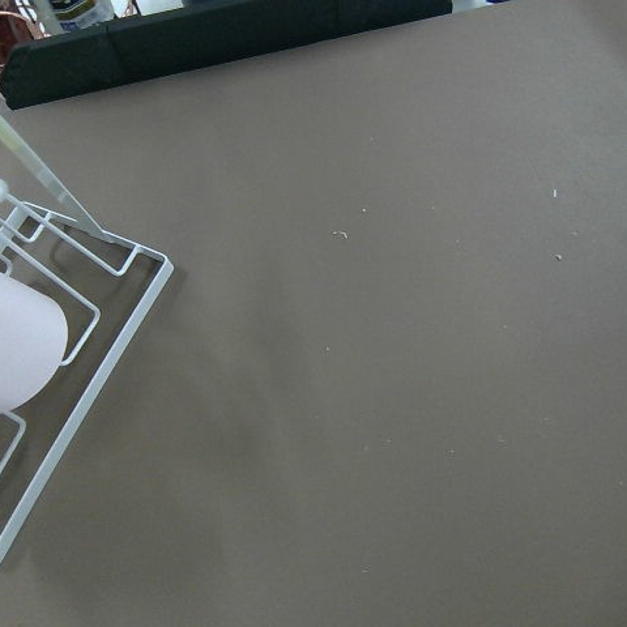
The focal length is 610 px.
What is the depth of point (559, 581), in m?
0.360
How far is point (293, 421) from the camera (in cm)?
40.1
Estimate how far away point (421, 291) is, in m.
0.435
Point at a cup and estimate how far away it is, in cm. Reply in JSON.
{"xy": [9, 327], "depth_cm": 30.4}
